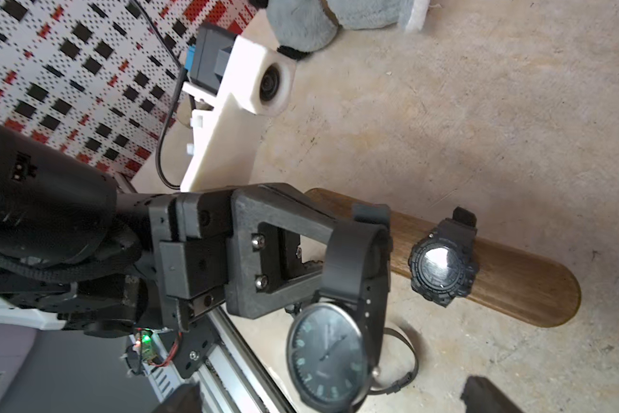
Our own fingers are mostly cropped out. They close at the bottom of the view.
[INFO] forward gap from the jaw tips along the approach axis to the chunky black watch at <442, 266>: 15.7cm
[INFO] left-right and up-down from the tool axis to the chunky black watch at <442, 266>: 9.0cm to the right, 5.7cm down
